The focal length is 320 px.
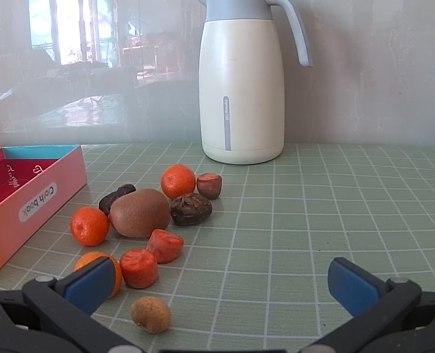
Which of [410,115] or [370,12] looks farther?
[410,115]

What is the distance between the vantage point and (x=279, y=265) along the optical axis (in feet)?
0.863

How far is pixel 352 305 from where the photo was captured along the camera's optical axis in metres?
0.104

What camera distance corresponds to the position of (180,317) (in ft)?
0.704

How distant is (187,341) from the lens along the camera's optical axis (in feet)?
0.636

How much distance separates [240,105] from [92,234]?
0.253m

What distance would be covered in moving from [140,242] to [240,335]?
0.144 meters

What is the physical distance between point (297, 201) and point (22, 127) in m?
0.649

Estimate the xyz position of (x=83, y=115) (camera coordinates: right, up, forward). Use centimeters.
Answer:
(-27.6, 12.6, 63.0)

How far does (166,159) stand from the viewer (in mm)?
502

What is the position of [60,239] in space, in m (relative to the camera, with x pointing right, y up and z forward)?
(-0.162, -0.065, 0.308)

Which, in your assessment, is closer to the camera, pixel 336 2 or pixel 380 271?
pixel 380 271

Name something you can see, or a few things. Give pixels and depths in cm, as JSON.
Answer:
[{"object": "green gridded cloth", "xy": [363, 219], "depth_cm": 31.7}]

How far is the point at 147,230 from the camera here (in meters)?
0.296

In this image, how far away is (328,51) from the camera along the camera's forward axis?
0.497 meters

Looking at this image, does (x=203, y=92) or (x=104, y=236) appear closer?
(x=104, y=236)

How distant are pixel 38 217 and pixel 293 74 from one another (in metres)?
0.440

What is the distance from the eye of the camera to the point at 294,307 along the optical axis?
21.6 cm
